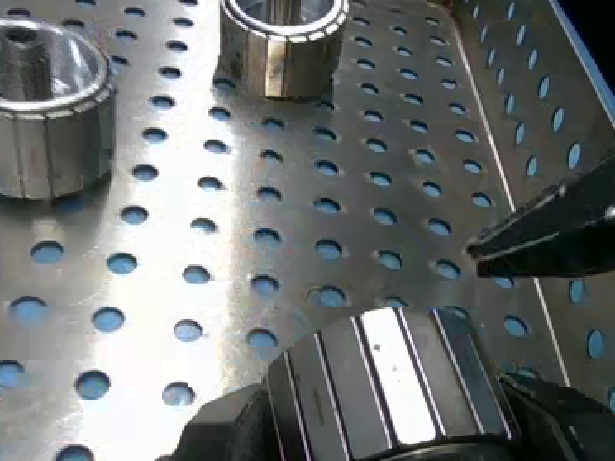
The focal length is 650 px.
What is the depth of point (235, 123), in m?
0.184
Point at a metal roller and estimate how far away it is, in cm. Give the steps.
Location: (20, 88)
Endpoints: (20, 20), (20, 197)
Size in pixels = 197 - 20 = 177 px
Actual size ~ 3.8 cm
Depth = focal length * actual size / size in pixels = 650 * 3.8 / 177 = 14.0 cm
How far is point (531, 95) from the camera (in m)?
0.191
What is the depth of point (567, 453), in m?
0.078
